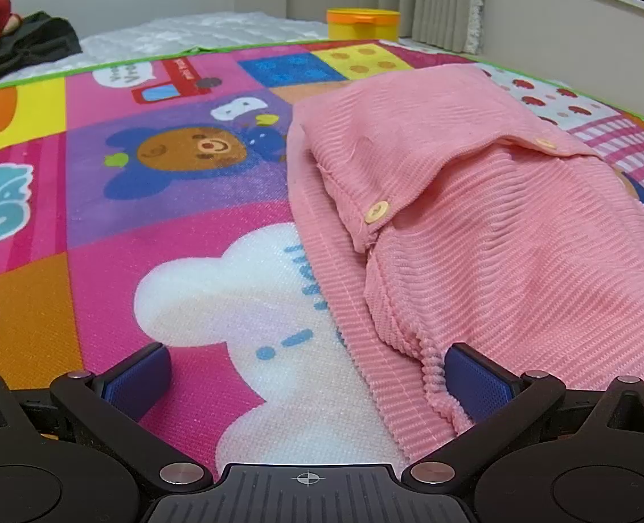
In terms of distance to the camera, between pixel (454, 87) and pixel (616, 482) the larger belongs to pixel (454, 87).
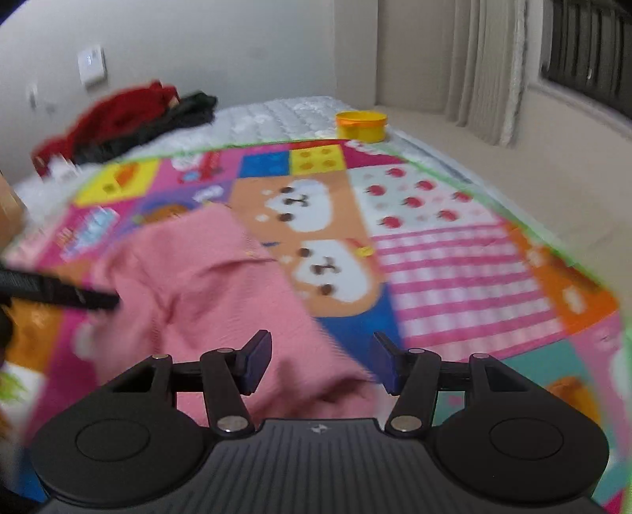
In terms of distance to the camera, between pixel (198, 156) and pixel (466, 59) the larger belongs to pixel (466, 59).
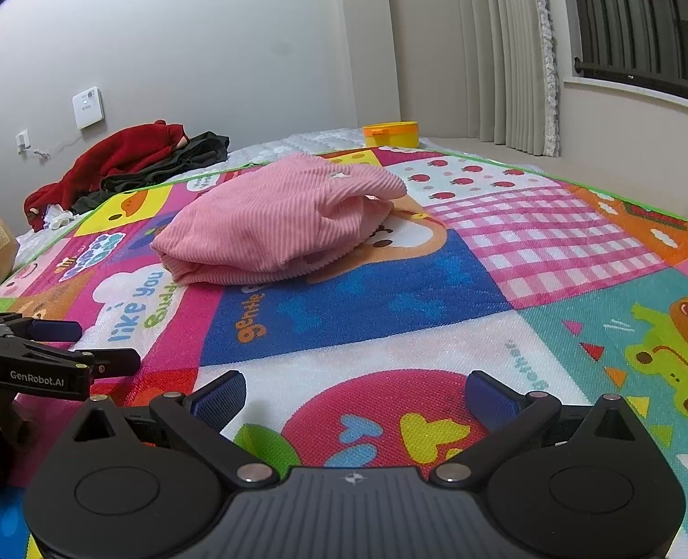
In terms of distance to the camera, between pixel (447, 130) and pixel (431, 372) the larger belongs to pixel (447, 130).
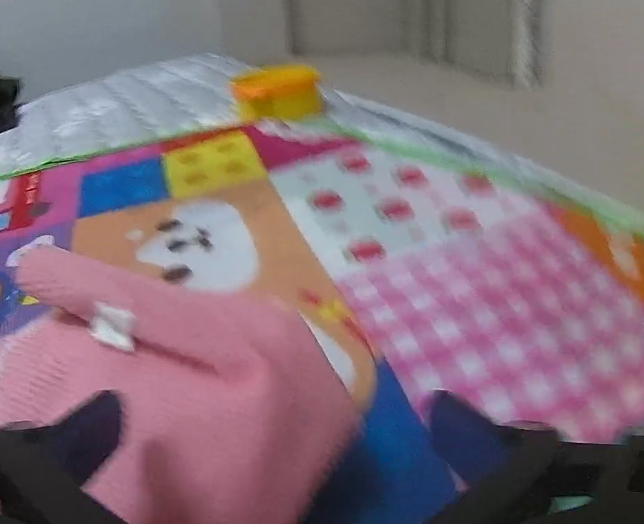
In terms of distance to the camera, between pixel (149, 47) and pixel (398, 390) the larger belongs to pixel (149, 47).
